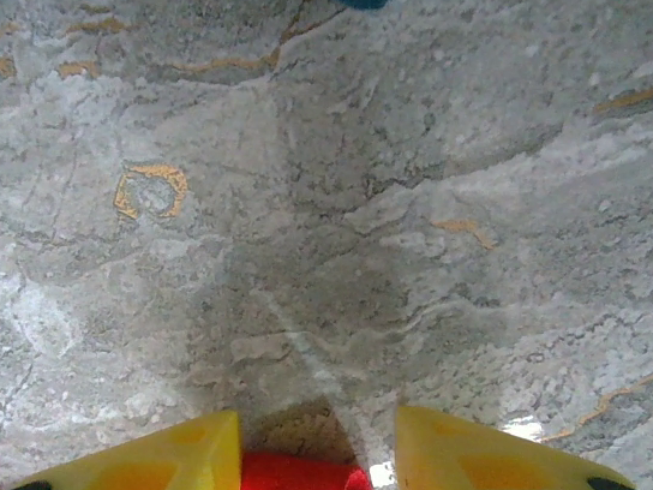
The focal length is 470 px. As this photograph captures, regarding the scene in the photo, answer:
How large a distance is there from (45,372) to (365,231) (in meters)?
0.074

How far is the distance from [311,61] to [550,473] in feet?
0.239

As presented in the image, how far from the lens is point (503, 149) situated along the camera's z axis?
0.080m

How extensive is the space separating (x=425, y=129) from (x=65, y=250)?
71mm

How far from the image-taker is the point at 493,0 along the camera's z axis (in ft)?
0.247

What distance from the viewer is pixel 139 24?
0.260ft

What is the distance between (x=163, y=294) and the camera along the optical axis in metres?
0.090

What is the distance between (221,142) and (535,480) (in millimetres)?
73

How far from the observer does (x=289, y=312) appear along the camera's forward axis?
0.090 metres

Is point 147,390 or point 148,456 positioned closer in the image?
point 148,456

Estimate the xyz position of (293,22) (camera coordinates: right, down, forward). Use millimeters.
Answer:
(-5, -37, 78)

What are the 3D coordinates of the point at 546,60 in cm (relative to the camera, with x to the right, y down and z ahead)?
(3.6, -3.0, 7.7)

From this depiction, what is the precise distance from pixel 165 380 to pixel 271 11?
7.3cm

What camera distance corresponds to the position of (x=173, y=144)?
84 millimetres

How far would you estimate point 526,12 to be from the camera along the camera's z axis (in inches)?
2.96

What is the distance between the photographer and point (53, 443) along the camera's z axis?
0.100m

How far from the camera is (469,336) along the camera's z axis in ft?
0.290

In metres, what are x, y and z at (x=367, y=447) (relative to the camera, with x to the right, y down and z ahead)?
(0.008, 0.041, 0.095)

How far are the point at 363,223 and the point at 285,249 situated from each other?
1.5 centimetres
